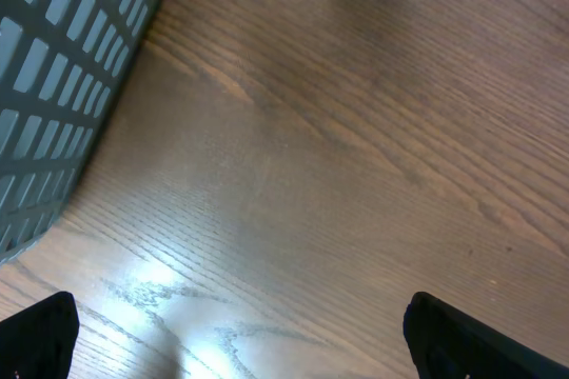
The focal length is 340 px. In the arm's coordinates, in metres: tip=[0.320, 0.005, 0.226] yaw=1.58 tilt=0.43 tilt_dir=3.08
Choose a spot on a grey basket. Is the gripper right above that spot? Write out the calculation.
Grey basket: pixel (13, 63)
Where the gripper would land: (229, 217)
Error right in the image ≈ -0.098 m
Error up in the image ≈ 0.087 m
Image right, in the arm's axes = (cos(yaw), sin(yaw)) = (cos(1.58), sin(1.58)) = (-0.009, 1.000)
Image up, in the arm's axes = (-sin(yaw), cos(yaw)) = (-1.000, -0.009)
Move = error right × image right + error up × image up = -0.098 × (-0.009, 1.000) + 0.087 × (-1.000, -0.009) = (-0.086, -0.099) m
Target = tip + move = (0.320, 0.005) + (-0.086, -0.099) = (0.234, -0.094) m
Length of the move = √((-0.086)² + (-0.099)²) = 0.131 m
Lined up (within 0.02 m)? 0.131 ≥ 0.02, so no
